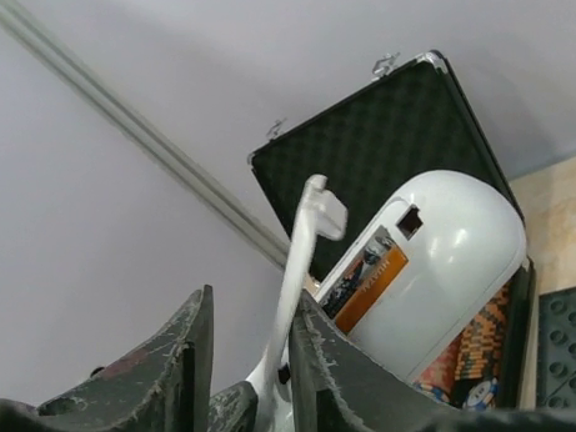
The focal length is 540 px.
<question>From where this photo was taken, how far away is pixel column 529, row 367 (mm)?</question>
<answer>~478 mm</answer>
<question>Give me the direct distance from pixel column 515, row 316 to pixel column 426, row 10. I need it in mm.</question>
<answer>~336 mm</answer>
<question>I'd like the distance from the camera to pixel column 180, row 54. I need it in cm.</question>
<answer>~74.1 cm</answer>
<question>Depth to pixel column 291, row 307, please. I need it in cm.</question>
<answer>~13.0 cm</answer>
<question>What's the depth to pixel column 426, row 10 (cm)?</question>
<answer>~59.7 cm</answer>
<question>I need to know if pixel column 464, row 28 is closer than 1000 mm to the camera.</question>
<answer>yes</answer>
